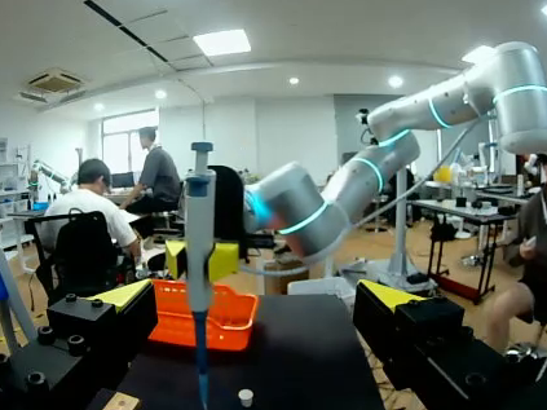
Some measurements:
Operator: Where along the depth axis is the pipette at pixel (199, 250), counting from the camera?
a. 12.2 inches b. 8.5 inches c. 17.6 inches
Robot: b
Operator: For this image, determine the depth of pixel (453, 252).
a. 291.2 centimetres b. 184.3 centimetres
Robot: a
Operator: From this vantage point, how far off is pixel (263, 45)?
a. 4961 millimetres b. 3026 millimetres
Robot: b
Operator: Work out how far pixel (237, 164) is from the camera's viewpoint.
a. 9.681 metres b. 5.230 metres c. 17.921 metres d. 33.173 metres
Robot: b
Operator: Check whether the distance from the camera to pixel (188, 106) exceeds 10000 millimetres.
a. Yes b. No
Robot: b
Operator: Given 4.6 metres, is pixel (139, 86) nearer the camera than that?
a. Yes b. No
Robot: a
